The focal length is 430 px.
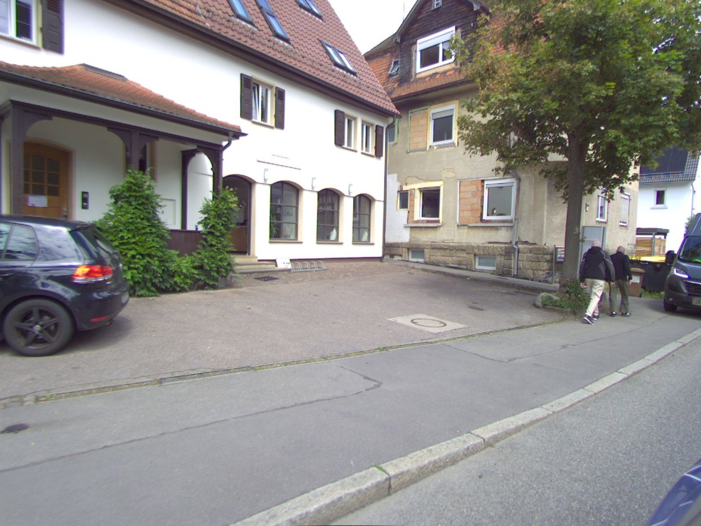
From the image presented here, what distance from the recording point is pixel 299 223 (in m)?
13.9

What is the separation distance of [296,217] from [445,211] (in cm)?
769

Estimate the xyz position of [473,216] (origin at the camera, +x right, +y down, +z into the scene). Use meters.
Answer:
(5.09, -1.85, 18.01)

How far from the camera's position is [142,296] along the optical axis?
7.96 meters

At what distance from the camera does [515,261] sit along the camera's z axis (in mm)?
16779

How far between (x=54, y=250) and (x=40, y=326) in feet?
2.65

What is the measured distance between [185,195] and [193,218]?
1.90ft

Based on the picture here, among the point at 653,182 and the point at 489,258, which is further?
the point at 653,182

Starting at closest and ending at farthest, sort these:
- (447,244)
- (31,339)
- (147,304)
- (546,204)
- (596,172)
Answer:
(31,339), (147,304), (596,172), (546,204), (447,244)

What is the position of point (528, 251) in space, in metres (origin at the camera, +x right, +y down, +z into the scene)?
(6.70, -0.43, 16.37)

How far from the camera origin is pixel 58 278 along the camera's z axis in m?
4.72

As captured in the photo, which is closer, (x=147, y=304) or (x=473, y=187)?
(x=147, y=304)

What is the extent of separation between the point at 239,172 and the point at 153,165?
2.39 meters

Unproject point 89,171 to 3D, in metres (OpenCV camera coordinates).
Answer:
(-5.43, -1.83, 9.00)

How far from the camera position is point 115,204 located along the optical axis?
796 cm

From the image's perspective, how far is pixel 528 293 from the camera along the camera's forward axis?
39.7ft

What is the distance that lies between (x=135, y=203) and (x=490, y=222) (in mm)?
13397

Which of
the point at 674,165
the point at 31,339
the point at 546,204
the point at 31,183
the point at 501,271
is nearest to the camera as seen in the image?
the point at 31,339

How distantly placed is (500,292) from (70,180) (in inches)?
417

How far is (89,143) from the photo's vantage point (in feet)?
29.5

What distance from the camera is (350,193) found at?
15.6 metres

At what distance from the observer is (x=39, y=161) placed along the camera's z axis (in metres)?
10.4

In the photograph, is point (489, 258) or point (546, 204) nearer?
point (546, 204)
